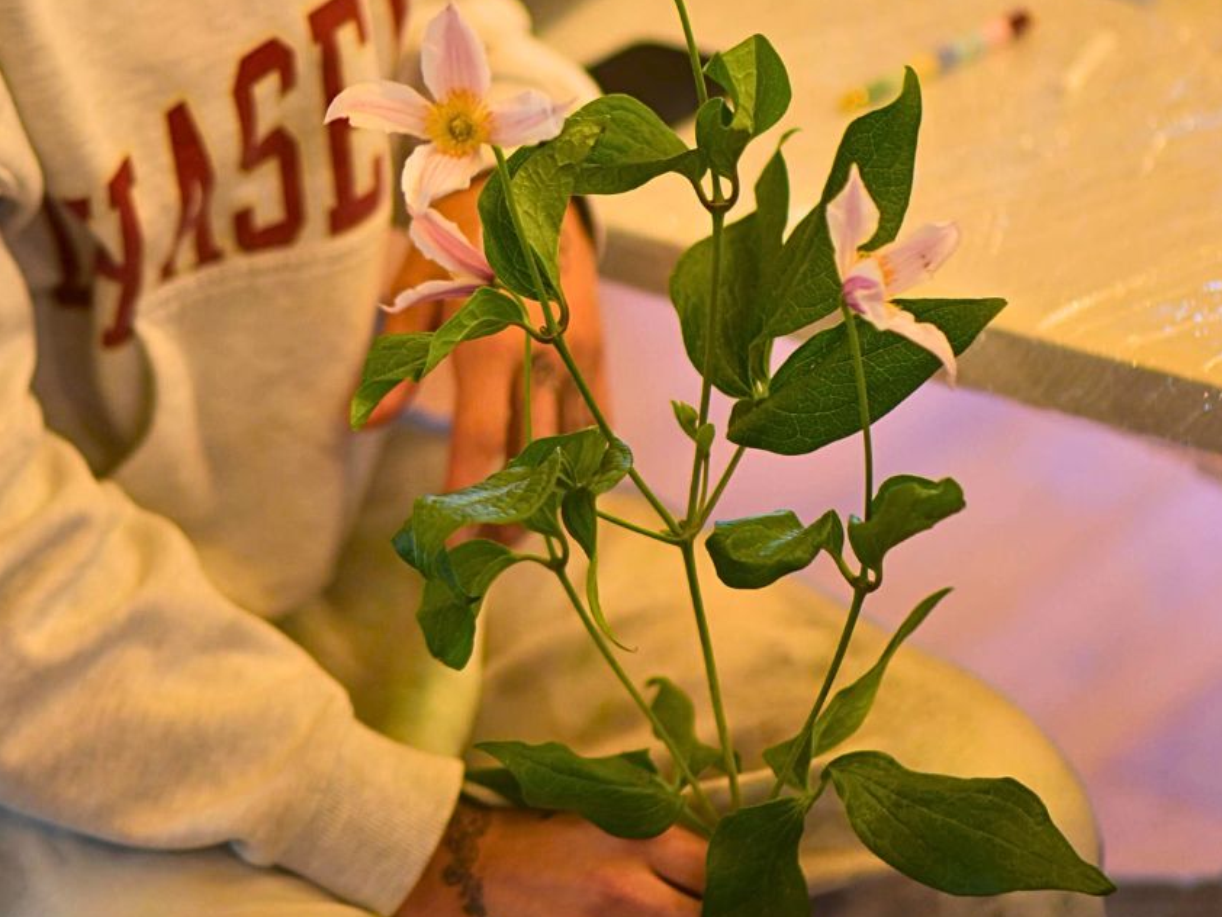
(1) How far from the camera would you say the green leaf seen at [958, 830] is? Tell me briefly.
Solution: 1.12 m.
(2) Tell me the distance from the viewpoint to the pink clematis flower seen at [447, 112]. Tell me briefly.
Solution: About 1.05 m from the camera.
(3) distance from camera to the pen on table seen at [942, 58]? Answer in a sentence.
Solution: I'd estimate 1.53 m.
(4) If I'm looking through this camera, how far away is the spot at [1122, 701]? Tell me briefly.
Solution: 2.24 m, roughly.
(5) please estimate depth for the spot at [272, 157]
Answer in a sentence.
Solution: That's 1.40 m.
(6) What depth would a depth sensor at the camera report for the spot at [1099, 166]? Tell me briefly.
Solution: Looks like 1.44 m.
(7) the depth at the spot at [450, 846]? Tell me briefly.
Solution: Estimated at 1.33 m.
